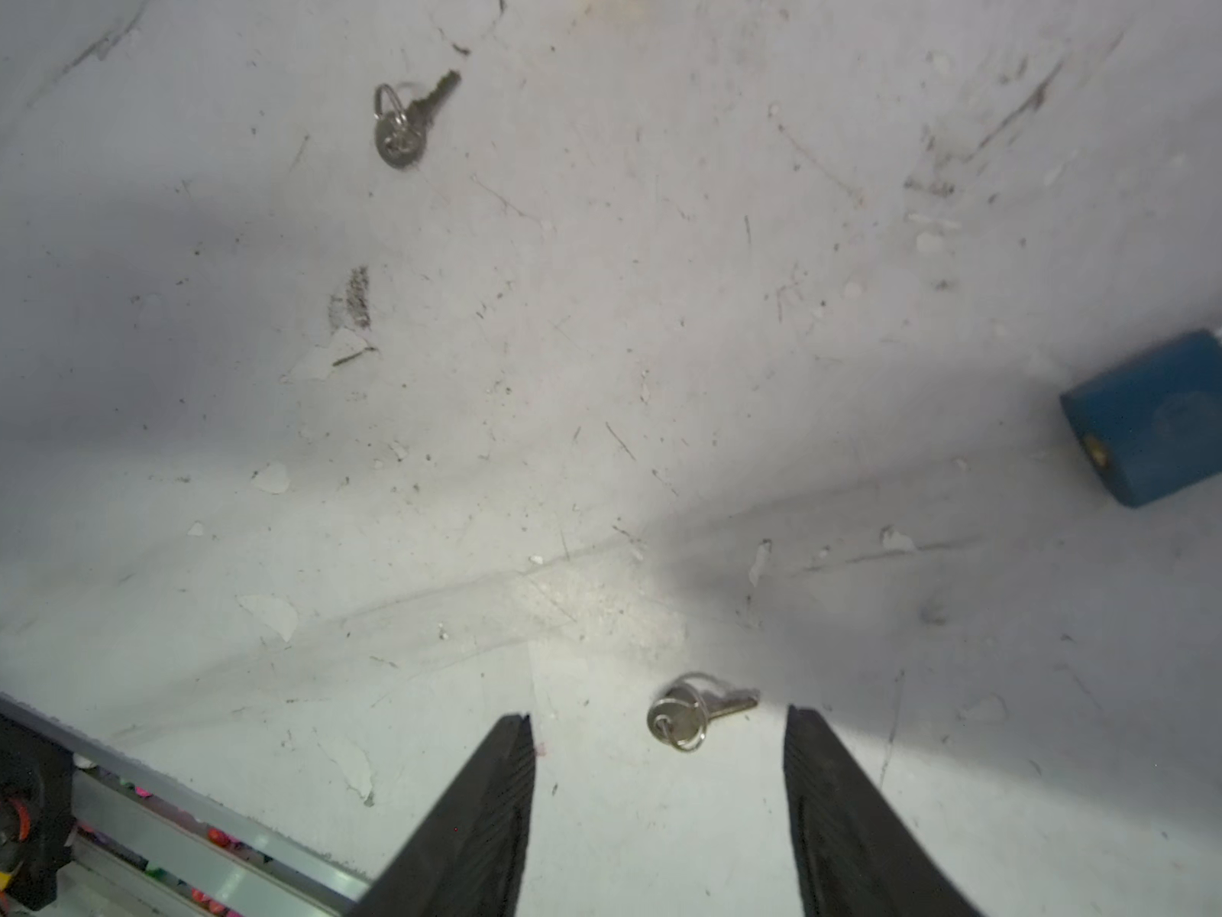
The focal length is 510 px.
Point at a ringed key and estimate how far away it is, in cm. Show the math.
Location: (683, 717)
Opposite edges: (653, 737), (728, 683)
Apparent span = √((728 - 653)² + (737 - 683)²) = 92 px
Physical span ≈ 2.6 cm
Depth = focal length · physical span / apparent span = 510 · 2.6 / 92 = 14.4 cm
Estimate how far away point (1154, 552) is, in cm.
10.8
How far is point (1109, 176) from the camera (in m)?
0.106
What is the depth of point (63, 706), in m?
0.229
